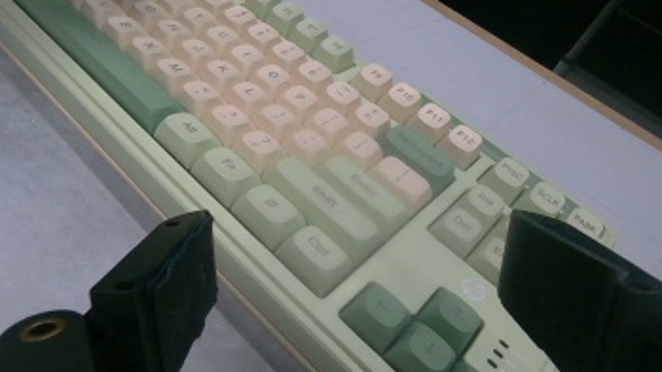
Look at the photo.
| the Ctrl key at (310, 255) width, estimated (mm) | 23 |
